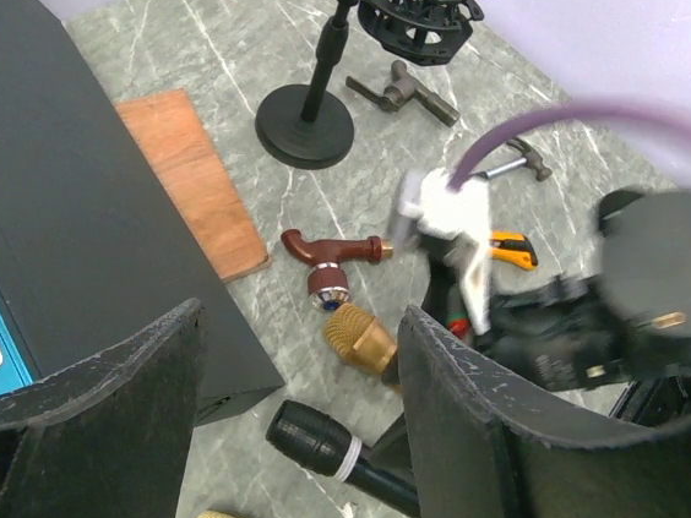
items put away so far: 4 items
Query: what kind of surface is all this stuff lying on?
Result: a grey marble-patterned surface
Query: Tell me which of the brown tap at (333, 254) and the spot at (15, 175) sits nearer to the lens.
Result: spot at (15, 175)
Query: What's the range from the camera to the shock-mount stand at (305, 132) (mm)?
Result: 568
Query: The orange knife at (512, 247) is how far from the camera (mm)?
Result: 572
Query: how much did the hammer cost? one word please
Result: unknown
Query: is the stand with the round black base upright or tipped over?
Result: it's standing upright.
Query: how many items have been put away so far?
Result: 4 items
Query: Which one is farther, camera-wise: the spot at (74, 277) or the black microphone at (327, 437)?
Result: black microphone at (327, 437)
